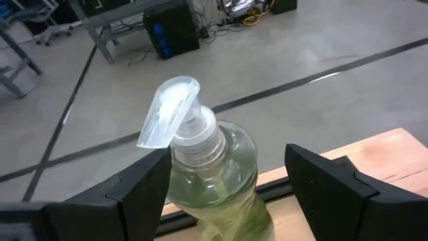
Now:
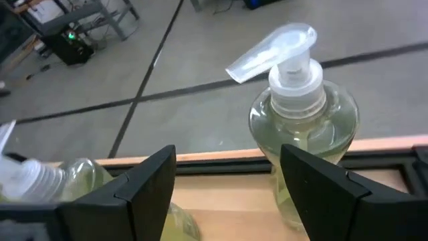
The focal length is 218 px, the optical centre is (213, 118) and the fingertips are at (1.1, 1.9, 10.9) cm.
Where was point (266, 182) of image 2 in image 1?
[190, 238]
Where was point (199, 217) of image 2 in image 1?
out of view
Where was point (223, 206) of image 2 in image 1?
out of view
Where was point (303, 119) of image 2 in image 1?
[210, 164]
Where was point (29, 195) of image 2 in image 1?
out of view
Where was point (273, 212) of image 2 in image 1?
out of view
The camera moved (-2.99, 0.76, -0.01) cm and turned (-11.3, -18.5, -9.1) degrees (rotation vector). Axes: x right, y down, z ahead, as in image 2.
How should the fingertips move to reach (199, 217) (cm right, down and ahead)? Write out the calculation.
Match in image 1: out of view, so can't triangulate
Estimated depth ~ 31.0 cm
Right of the camera = (x - centre x) * depth / focal length = (199 - 213) * 31.0 / 218 = -2.0 cm
Down from the camera = (y - centre y) * depth / focal length = (217 - 118) * 31.0 / 218 = 14.1 cm
From the fingertips = (right, down, depth) - fingertips = (-2.0, 14.1, 31.0) - (1.1, 1.9, 10.9) = (-3.1, 12.2, 20.1) cm
Between the fingers? no
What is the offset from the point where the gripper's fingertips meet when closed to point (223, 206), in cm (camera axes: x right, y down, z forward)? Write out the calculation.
Match in image 1: out of view, so can't triangulate
Estimated depth ~ 30.7 cm
Right of the camera = (x - centre x) * depth / focal length = (223 - 213) * 30.7 / 218 = 1.4 cm
Down from the camera = (y - centre y) * depth / focal length = (206 - 118) * 30.7 / 218 = 12.4 cm
From the fingertips = (right, down, depth) - fingertips = (1.4, 12.4, 30.7) - (1.1, 1.9, 10.9) = (0.3, 10.5, 19.8) cm
Between the fingers? no
